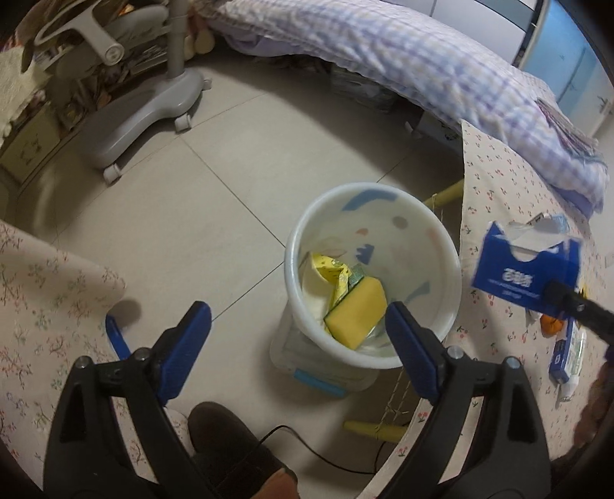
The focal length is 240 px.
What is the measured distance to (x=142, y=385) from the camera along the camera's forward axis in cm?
5.3

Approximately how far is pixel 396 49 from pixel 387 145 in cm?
35.1

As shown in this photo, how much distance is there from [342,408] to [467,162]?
1.672 feet

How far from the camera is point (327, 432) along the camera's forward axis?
1.214 feet

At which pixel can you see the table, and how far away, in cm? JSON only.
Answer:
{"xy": [499, 214], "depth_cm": 23.3}

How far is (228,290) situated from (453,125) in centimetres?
65.7

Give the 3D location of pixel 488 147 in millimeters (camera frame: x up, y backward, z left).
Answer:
(170, -299, -347)

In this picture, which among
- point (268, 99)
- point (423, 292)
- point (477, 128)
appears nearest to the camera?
point (423, 292)

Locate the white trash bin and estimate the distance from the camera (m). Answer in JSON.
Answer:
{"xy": [453, 268], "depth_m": 0.210}

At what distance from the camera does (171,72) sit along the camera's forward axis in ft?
2.164

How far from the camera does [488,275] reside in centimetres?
15.2

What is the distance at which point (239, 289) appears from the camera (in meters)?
0.489

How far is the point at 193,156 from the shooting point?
64.8 cm

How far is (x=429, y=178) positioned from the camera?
2.187 ft

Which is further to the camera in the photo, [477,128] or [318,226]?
[477,128]

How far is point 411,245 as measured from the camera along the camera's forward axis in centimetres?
27.5

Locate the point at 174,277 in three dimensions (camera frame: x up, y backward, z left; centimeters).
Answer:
(-8.2, -48.9, 28.6)

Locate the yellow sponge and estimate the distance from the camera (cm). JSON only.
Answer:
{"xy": [354, 316], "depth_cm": 26.6}

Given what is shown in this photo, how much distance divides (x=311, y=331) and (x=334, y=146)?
0.641 metres

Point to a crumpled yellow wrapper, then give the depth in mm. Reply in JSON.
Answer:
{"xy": [331, 275], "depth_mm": 301}

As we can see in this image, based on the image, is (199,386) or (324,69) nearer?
(199,386)
